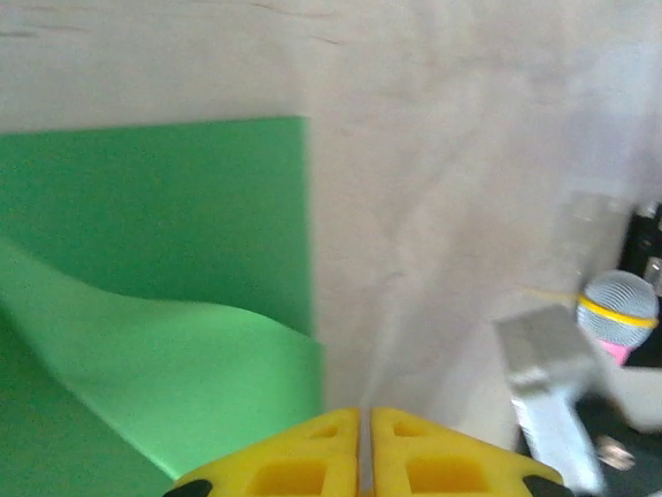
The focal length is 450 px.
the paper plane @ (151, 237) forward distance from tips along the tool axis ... 2.2 cm.
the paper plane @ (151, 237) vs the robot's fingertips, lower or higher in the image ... Higher.
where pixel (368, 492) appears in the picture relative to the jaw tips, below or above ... Below.
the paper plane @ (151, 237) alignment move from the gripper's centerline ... Left: 4.6 cm, then up: 3.4 cm.
